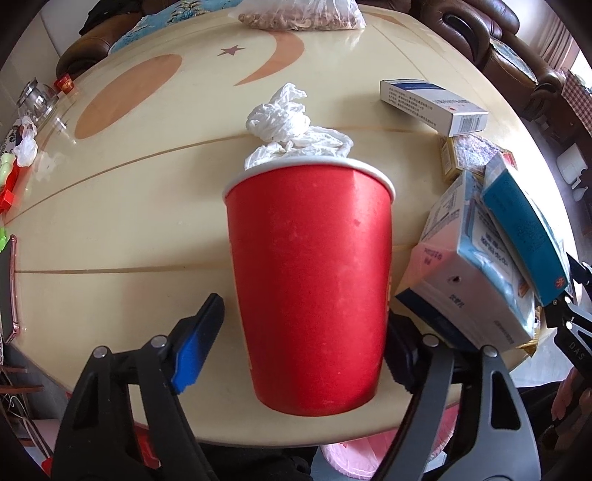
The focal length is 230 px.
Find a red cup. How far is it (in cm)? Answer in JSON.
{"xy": [311, 281], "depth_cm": 6.9}
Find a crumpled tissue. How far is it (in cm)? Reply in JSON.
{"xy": [292, 126], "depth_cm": 12.5}
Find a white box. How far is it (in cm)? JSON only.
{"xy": [433, 106], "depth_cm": 12.4}
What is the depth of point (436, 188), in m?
0.146
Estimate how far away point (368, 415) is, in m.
0.099
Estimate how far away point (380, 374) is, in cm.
10.9
